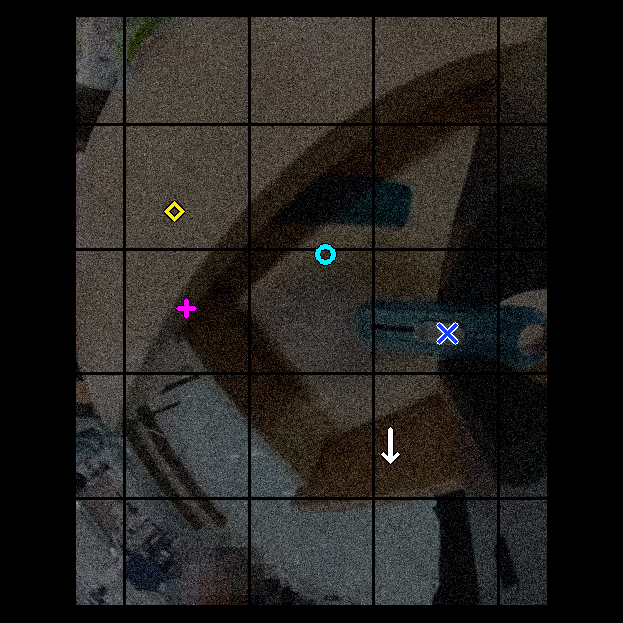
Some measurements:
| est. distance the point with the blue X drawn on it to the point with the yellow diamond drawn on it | 15 cm |
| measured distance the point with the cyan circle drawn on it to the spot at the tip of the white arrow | 18 cm |
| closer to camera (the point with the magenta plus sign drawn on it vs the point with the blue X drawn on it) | the point with the blue X drawn on it |
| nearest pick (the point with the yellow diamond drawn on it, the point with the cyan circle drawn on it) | the point with the yellow diamond drawn on it |
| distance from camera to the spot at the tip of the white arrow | 13 cm |
